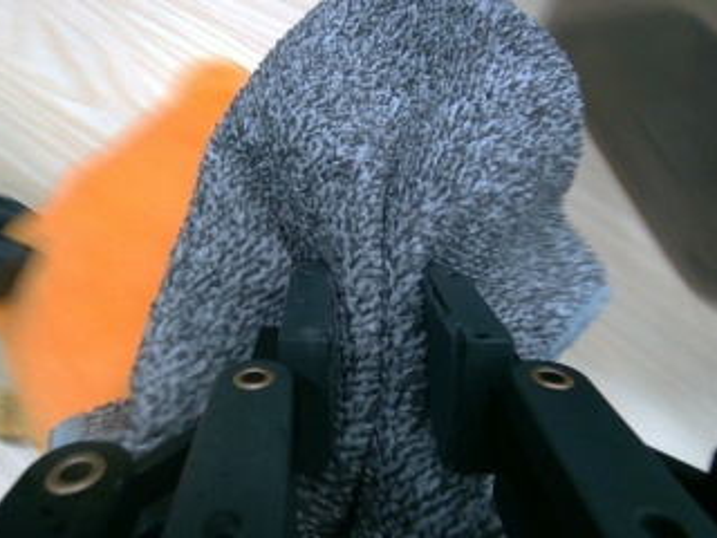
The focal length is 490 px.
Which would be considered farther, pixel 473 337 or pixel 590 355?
pixel 590 355

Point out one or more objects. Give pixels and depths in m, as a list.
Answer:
- grey knit (384, 326): 0.090 m

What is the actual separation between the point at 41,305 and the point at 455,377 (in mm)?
117

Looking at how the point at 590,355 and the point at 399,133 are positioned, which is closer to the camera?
the point at 399,133

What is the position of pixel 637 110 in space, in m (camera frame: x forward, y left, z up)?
(0.284, -0.158, 0.090)

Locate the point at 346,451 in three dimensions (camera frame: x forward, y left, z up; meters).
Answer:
(0.085, 0.002, -0.032)

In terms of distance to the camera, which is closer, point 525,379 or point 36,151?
point 525,379

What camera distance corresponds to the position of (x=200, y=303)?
0.094m

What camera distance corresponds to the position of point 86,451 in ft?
0.194

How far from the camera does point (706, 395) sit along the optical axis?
22.0 centimetres

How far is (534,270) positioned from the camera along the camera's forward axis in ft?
0.394

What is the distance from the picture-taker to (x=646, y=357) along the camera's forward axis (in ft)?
0.735

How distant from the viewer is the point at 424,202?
0.100 m

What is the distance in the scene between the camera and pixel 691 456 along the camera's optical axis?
0.209 meters

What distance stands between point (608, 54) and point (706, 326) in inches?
6.64

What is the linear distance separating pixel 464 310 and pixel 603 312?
0.176 m

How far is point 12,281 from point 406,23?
0.122m

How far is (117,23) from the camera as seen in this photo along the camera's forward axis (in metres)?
0.262
